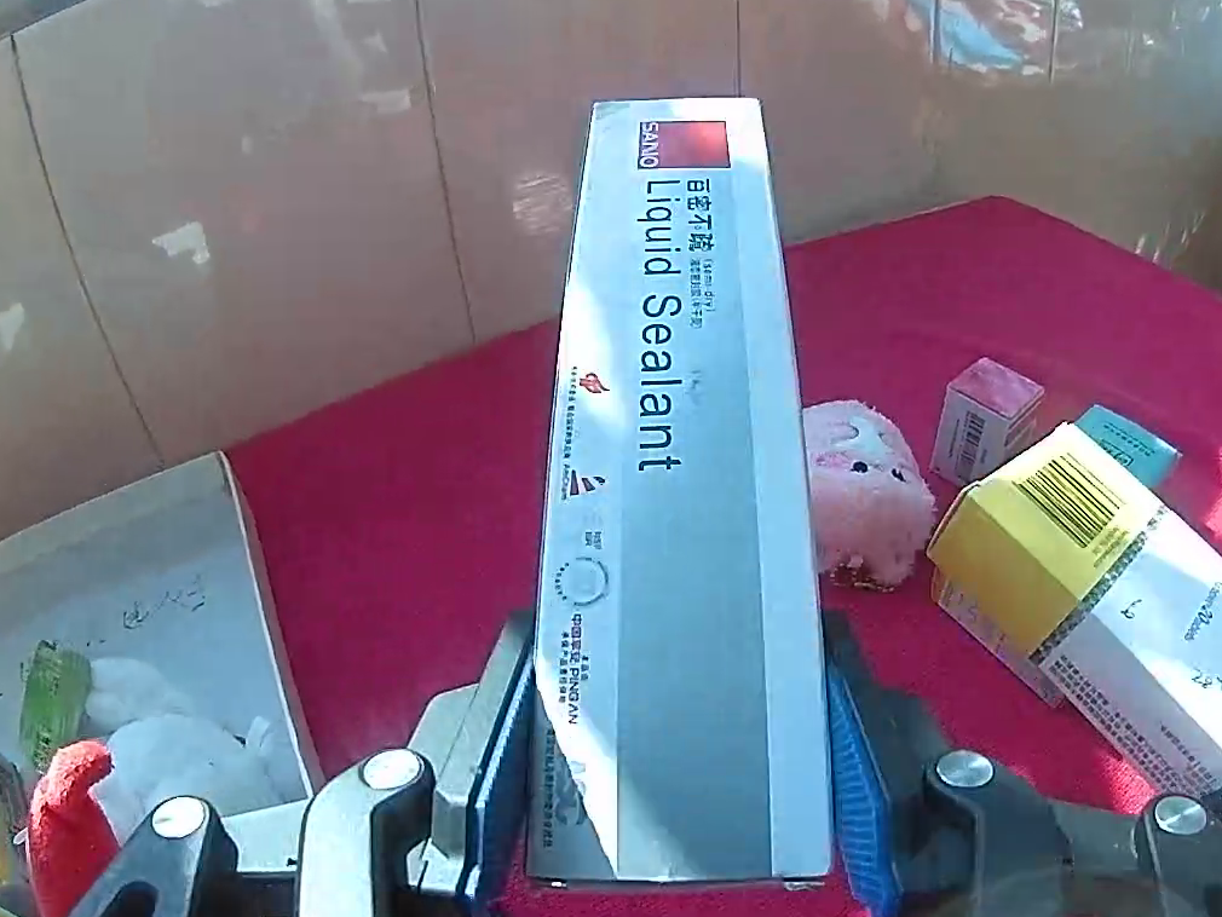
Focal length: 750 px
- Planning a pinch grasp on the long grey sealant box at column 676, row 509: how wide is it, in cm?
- 4.1 cm
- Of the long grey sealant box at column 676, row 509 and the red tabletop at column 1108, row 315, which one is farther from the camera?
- the red tabletop
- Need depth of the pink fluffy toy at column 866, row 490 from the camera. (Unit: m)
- 0.258 m
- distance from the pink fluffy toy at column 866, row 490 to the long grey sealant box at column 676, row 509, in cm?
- 16.1 cm
